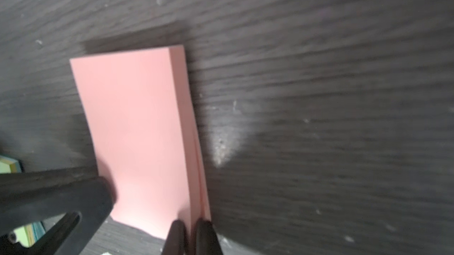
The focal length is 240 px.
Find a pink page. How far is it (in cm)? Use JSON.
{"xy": [133, 86], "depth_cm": 8.5}
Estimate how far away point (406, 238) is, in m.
0.065
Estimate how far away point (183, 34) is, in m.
0.079
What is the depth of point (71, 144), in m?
0.131
